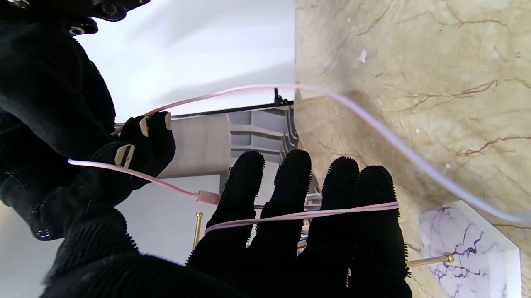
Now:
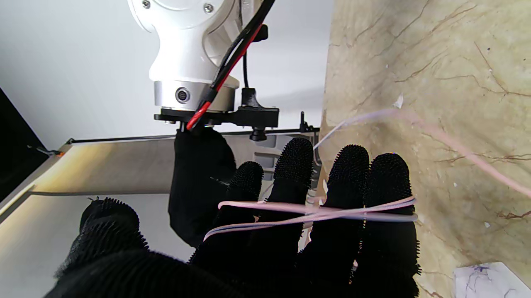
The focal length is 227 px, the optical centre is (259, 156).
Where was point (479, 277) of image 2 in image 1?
[441, 217]
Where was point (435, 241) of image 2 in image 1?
[402, 192]
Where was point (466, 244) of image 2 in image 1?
[429, 189]
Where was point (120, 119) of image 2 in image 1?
hidden
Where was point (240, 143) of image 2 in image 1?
[215, 122]
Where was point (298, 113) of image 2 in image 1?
[271, 88]
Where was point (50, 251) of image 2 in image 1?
[20, 251]
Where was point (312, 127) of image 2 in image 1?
[287, 101]
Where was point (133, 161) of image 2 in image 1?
hidden
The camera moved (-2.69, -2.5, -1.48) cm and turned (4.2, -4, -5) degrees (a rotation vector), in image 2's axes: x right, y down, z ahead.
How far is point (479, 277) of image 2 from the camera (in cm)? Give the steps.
Same point in image 1: (441, 217)
Lens distortion: too large to triangulate
Depth by eye ~ 20.6 cm
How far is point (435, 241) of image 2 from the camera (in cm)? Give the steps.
Same point in image 1: (402, 192)
Lens distortion: small
Without the rotation = (402, 192) rotated by (-4.2, 4, 5) degrees = (423, 225)
Parallax in y = 225 - 241 = -16 px
Pixels from centre = 225 - 156 = 69 px
Depth = (focal length * move down - pixels from centre * move ahead) / parallax = (227 * (-2.5) - 69 * (-1.48)) / (-16) = (-567.5 - (-102.12)) / (-16) = -465.38 / (-16) = 29.1 cm
